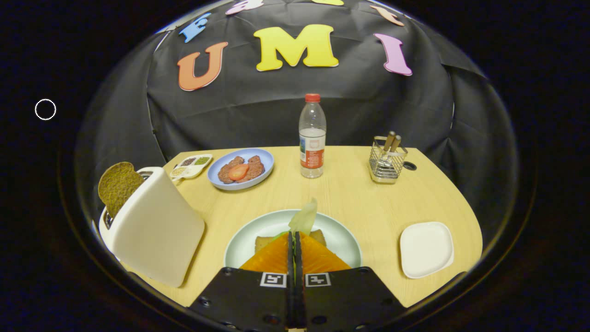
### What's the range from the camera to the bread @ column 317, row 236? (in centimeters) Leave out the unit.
20.8

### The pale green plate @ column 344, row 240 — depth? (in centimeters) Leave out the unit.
20.3

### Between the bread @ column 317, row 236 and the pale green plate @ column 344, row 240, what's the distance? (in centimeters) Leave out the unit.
4.4

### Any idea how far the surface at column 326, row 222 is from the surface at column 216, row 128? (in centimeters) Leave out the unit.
70.5

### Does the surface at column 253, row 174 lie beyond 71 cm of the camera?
no

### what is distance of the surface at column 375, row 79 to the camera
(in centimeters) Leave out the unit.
48.3

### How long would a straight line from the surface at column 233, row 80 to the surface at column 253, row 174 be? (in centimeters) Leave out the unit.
53.4

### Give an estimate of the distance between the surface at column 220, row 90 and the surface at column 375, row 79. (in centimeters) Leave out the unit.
72.8

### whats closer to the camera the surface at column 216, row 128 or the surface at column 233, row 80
surface at column 233, row 80

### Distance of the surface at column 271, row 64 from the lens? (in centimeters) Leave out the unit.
48.1

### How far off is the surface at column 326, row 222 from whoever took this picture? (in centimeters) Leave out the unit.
23.6

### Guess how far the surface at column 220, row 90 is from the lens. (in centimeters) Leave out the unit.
53.2

